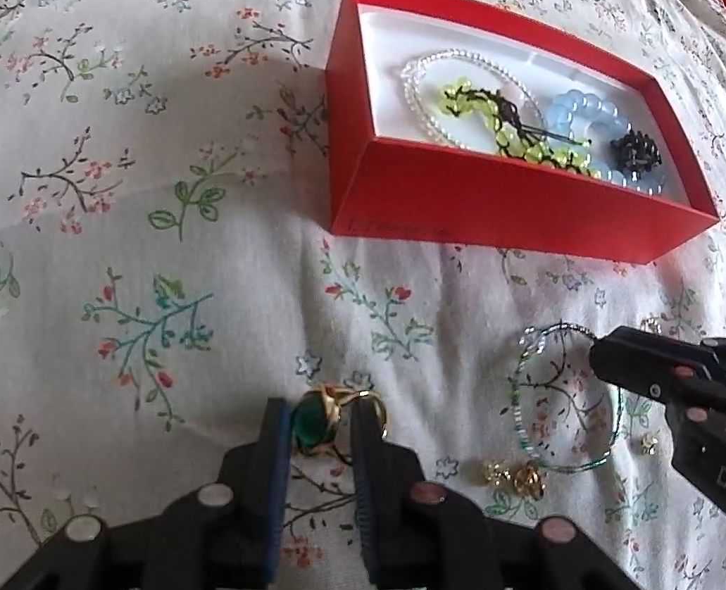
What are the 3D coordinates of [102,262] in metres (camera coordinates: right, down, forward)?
(-0.091, -0.012, 0.132)

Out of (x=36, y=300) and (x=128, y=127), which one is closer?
(x=36, y=300)

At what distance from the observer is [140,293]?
0.13m

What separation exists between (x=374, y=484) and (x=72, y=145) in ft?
0.57

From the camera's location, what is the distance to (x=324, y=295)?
147mm

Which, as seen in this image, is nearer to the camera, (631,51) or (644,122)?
(644,122)

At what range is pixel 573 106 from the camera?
0.17m

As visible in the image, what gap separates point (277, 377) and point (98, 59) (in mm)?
175

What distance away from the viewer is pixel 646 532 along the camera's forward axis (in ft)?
0.48

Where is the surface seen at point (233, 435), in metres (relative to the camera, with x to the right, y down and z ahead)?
(-0.040, 0.044, 0.126)

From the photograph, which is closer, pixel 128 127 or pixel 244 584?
pixel 244 584

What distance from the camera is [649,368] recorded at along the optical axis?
0.431ft

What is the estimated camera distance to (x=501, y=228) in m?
0.16

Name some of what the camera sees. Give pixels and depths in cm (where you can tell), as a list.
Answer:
- green-stone ring [315,425]
- gold charm [512,478]: 14.6 cm
- floral sheet [55,214]: 13.3 cm

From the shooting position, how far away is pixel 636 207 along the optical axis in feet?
0.47

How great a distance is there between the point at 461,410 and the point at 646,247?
12.8cm

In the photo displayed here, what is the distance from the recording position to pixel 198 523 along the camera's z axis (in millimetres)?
67

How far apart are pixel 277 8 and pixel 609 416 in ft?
0.83
